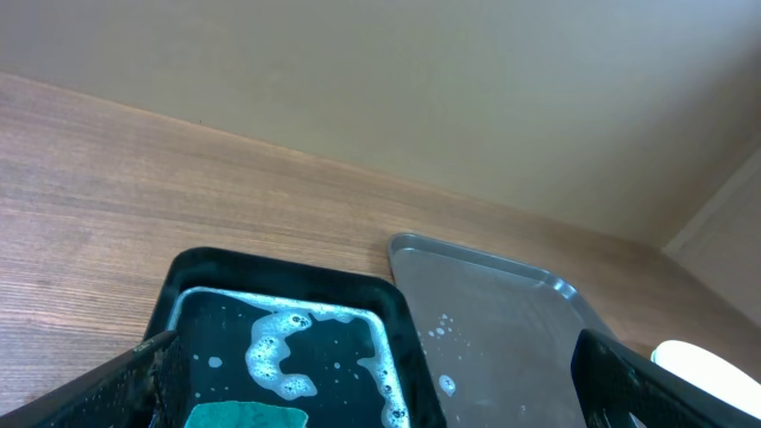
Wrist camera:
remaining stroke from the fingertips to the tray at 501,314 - 280 millimeters
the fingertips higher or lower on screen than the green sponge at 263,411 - Higher
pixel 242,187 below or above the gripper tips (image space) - Above
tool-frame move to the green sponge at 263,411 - Left 67 millimeters, down 124 millimeters, forward 75 millimeters
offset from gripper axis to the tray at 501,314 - Right 138 millimeters, down 228 millimeters
